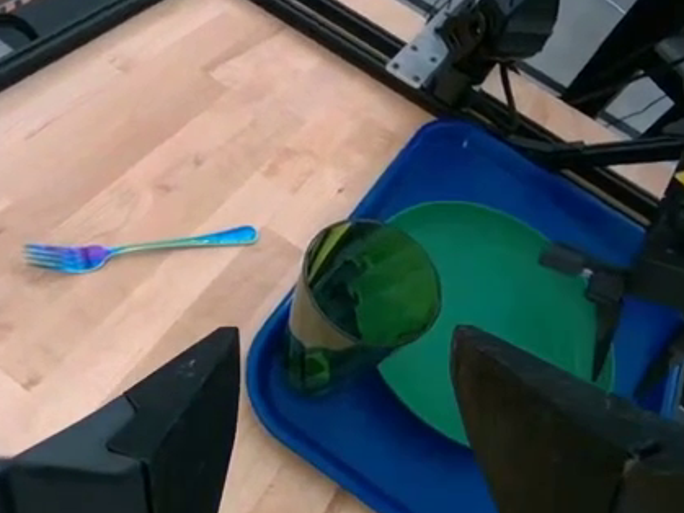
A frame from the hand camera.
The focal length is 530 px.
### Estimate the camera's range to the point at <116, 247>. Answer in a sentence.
I'd say 45.5cm.

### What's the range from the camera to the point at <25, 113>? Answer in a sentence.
The camera is 50.0cm from the point at <25, 113>.

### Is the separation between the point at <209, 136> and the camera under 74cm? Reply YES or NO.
YES.

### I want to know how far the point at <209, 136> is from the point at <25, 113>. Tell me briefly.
Best guess: 18.4cm.

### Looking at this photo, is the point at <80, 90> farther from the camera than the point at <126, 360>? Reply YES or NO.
YES.

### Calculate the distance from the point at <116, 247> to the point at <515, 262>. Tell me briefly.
38.9cm or so.

